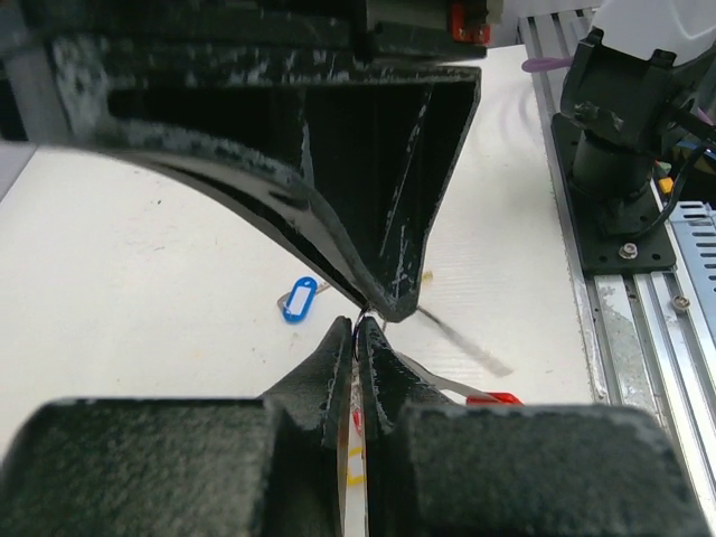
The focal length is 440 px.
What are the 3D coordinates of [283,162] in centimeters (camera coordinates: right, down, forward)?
(-1.3, -2.0, 7.8)

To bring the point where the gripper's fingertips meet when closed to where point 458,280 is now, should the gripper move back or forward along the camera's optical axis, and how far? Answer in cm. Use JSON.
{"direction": "forward", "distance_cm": 23.7}

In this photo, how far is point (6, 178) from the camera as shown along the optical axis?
618mm

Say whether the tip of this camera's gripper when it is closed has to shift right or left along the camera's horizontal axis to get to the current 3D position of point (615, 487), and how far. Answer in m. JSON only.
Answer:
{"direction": "right", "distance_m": 0.018}

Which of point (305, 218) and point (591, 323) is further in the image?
point (591, 323)

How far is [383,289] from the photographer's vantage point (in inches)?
5.04

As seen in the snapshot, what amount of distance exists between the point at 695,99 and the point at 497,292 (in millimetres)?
191

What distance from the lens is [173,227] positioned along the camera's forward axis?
496 mm

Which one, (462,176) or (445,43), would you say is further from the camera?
(462,176)

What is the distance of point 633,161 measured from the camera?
343 millimetres

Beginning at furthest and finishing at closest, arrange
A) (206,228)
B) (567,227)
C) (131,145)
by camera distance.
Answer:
(206,228)
(567,227)
(131,145)

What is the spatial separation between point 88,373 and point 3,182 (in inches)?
15.31

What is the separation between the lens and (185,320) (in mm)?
423

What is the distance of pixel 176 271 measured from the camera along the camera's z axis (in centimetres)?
45.9

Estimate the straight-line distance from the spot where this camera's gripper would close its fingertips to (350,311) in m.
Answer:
0.24

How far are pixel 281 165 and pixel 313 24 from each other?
2.3 centimetres

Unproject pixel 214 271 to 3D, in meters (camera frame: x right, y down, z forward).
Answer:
(-0.148, -0.002, 0.448)

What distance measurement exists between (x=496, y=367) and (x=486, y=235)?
0.417ft

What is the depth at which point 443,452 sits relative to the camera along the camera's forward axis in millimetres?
32

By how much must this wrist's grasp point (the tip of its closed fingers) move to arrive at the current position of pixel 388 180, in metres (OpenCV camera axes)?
(0.008, -0.043, -0.032)

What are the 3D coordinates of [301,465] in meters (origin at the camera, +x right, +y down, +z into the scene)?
(-0.006, 0.020, 0.044)

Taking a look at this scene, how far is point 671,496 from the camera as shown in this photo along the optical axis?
0.03 meters

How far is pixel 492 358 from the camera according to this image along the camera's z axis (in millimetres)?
342

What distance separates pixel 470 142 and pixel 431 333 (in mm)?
228

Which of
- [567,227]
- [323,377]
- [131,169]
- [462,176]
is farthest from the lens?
[131,169]

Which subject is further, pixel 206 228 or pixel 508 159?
pixel 206 228

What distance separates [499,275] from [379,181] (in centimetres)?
29.0
